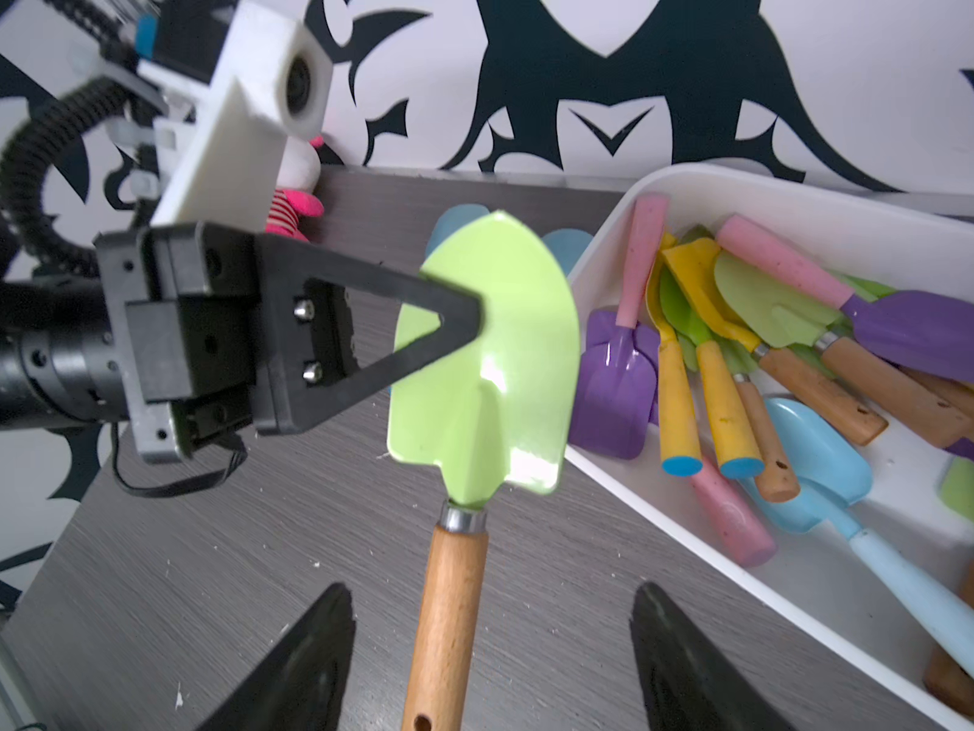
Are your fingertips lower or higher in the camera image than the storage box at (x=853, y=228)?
In the camera image, the fingertips appear lower than the storage box at (x=853, y=228).
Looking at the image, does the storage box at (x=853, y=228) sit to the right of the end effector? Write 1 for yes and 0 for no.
1
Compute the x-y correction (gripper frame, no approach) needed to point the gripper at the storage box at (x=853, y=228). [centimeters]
You'd move 25.2 cm to the right and 4.1 cm up.
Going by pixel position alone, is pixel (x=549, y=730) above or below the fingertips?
In the photo, pixel (x=549, y=730) is below the fingertips.
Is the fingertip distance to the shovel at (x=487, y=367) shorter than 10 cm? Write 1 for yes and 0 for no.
1
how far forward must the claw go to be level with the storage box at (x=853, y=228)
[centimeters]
24.4 cm along the approach axis.
